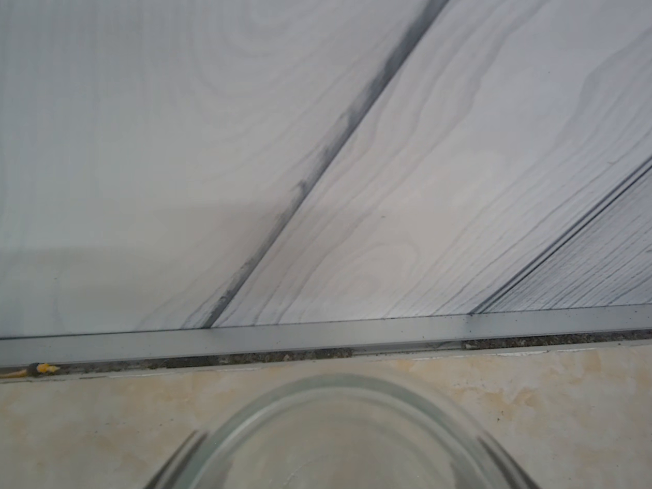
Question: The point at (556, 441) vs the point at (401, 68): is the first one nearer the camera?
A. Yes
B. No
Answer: B

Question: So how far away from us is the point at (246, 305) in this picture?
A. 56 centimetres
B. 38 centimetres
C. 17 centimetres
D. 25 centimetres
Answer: D

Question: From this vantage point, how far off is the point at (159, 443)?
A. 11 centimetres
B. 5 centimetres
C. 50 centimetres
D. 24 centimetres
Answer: D

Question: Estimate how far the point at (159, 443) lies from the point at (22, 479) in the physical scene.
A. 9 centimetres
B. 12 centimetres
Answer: A

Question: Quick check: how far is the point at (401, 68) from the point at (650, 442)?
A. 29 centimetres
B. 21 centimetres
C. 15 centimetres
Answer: A

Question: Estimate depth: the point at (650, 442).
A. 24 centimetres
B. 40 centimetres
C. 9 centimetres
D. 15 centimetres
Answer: A

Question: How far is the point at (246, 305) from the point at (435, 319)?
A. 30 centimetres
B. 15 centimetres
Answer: B

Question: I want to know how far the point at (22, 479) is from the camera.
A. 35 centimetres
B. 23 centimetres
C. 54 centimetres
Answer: B

